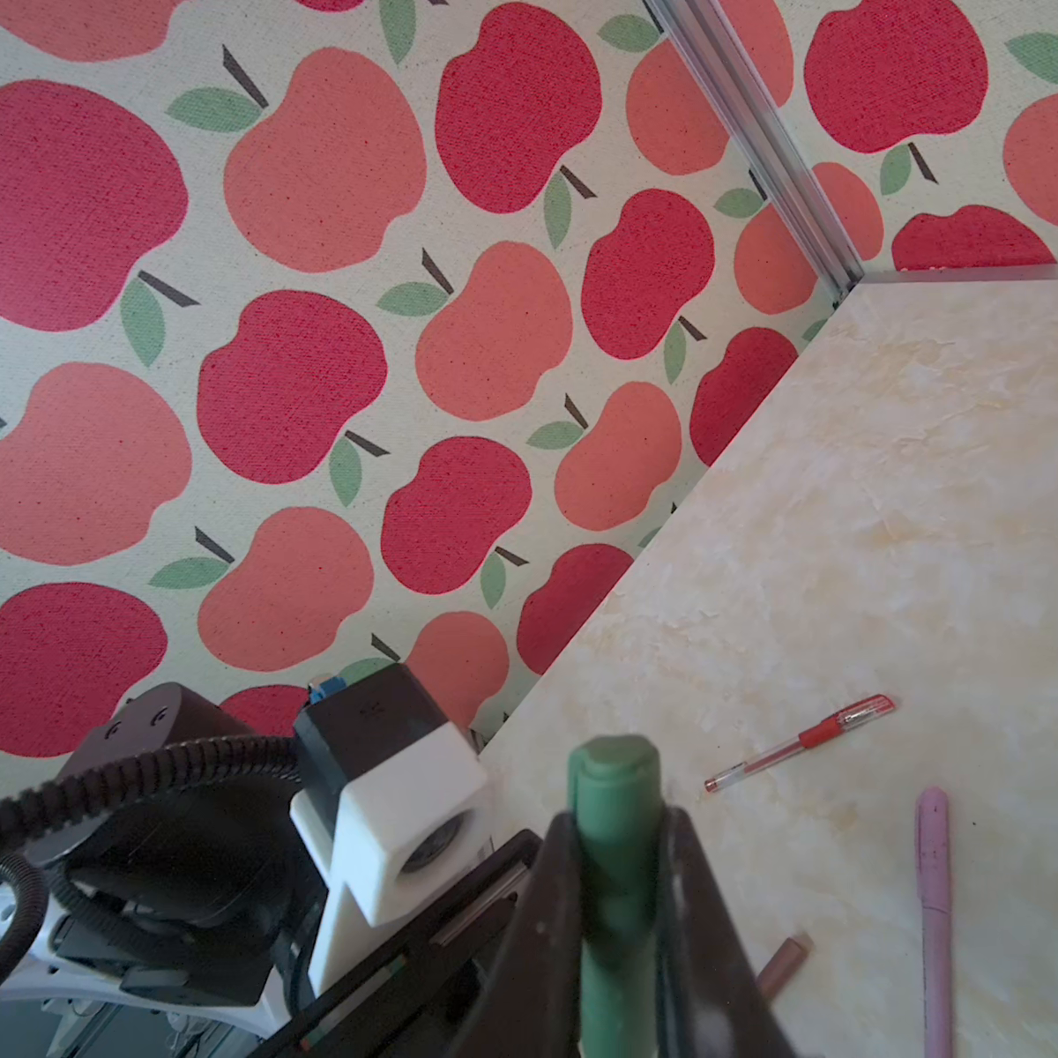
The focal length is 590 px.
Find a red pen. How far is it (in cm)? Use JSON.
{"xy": [869, 707], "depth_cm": 40.2}
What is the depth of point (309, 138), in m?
0.53
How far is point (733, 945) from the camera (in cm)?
6.6
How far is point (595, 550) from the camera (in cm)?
75.4
